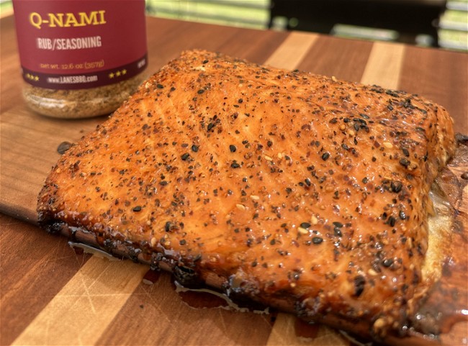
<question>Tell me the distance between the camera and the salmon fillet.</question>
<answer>326 millimeters</answer>
